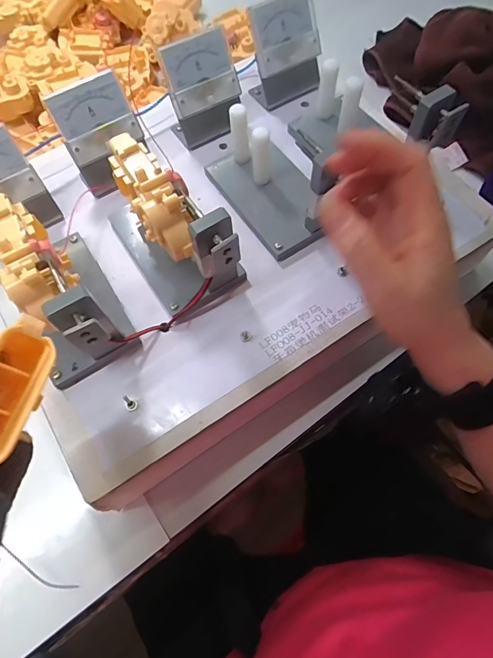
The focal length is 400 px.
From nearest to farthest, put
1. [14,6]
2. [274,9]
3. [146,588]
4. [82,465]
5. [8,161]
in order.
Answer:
[82,465] < [8,161] < [274,9] < [146,588] < [14,6]

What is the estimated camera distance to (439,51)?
0.465 metres

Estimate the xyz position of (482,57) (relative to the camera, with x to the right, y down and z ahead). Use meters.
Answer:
(0.266, -0.305, 0.448)

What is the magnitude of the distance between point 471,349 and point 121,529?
0.954 feet

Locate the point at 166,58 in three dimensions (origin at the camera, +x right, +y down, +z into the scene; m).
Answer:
(-0.068, -0.230, 0.339)

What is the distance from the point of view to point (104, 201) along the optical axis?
1.207ft

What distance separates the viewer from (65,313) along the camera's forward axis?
0.237 metres

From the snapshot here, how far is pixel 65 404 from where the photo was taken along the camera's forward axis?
0.956ft

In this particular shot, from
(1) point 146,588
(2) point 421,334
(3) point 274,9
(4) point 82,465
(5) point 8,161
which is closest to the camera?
(2) point 421,334

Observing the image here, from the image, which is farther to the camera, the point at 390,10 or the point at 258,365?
the point at 390,10

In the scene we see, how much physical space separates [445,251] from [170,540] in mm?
292

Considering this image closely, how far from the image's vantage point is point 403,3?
560mm

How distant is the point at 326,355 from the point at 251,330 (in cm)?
6.2

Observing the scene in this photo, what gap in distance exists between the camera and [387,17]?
0.551 m

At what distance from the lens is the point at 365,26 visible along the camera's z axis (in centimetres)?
56.1

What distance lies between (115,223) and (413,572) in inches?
15.68

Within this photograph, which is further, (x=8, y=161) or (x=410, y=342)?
(x=8, y=161)

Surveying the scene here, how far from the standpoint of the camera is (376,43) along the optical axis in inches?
21.38

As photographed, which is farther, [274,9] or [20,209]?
[274,9]

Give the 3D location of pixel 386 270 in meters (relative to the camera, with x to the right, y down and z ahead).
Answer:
(0.081, -0.033, 0.229)

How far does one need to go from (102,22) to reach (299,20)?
12.78 inches

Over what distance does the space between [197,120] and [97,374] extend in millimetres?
248

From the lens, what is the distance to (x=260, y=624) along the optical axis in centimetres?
39.3
